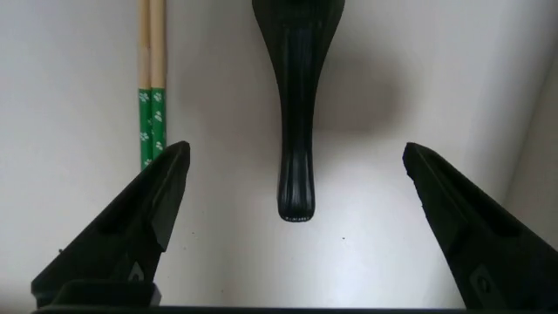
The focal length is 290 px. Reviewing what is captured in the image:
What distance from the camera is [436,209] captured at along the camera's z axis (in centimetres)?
10.1

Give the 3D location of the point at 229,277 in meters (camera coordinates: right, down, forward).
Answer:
(-0.036, 0.091, 0.212)

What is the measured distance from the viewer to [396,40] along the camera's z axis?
156 millimetres

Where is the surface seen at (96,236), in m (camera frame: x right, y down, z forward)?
(-0.049, 0.022, 0.075)

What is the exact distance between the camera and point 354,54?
159mm

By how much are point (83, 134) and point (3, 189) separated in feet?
0.266

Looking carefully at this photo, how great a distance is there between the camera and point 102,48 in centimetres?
16.0

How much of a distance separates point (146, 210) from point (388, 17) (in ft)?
0.497

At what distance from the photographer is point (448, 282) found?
0.683 ft

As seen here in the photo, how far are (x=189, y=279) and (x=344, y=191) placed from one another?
0.135 meters

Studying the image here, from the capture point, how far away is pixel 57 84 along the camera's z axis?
0.553 feet

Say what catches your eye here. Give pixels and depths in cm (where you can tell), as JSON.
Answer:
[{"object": "black spoon", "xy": [295, 104]}, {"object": "chopsticks", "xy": [150, 87], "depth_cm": 16.5}]

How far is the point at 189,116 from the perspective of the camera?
0.571 ft

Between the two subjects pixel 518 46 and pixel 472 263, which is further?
pixel 518 46

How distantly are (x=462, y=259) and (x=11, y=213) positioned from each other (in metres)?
0.278

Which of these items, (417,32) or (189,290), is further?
(189,290)

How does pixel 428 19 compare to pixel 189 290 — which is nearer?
pixel 428 19

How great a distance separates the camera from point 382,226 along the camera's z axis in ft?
0.638
